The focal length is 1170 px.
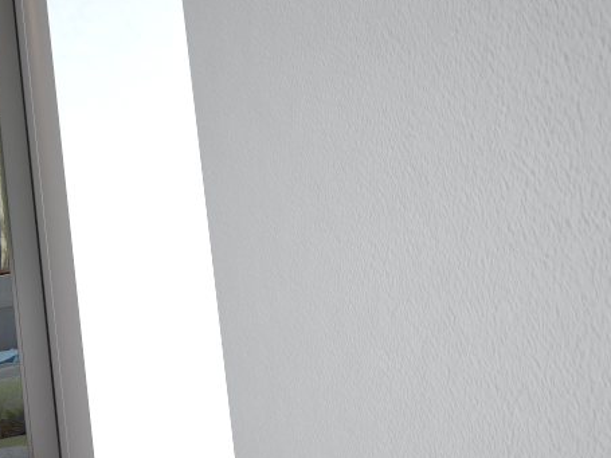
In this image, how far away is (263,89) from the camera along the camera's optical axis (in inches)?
18.1

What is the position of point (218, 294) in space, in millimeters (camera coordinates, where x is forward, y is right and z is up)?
(604, -44, -32)

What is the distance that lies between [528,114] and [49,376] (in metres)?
2.09

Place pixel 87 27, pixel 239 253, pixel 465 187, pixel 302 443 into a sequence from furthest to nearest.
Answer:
pixel 87 27 > pixel 239 253 > pixel 302 443 > pixel 465 187

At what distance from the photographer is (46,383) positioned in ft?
7.38

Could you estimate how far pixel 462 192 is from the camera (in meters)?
0.29

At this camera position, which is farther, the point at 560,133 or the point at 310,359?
the point at 310,359

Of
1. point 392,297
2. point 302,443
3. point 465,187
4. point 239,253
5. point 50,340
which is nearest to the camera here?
point 465,187

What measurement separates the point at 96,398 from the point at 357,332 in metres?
1.17

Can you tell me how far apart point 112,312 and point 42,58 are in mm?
396

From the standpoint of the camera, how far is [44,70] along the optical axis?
1626 millimetres

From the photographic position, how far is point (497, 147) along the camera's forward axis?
0.87 feet

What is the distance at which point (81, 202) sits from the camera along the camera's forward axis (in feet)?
4.88

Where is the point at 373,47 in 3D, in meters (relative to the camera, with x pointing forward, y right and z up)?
(0.33, 0.02, 0.05)

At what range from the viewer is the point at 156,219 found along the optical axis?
1.51 meters

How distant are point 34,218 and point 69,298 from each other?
63 centimetres

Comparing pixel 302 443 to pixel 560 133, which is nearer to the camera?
pixel 560 133

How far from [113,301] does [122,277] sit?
3cm

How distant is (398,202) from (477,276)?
0.05 meters

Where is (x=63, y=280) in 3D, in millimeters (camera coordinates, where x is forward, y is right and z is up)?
(1707, -345, -70)

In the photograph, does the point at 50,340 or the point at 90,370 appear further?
the point at 50,340

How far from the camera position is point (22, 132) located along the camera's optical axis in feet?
7.26

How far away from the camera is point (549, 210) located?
0.80ft
